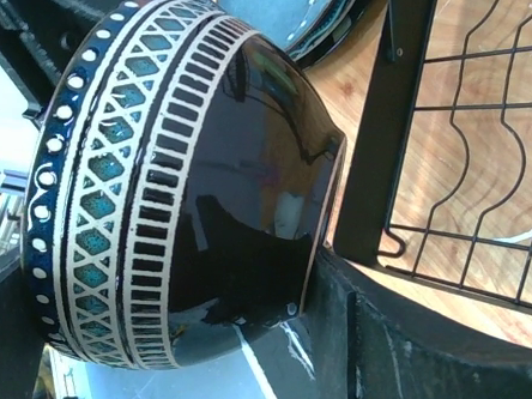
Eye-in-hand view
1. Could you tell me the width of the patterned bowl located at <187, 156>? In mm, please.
The patterned bowl located at <187, 156> is approximately 70 mm in width.
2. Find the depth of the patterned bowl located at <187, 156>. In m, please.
The z-distance from the camera to the patterned bowl located at <187, 156> is 0.108 m.
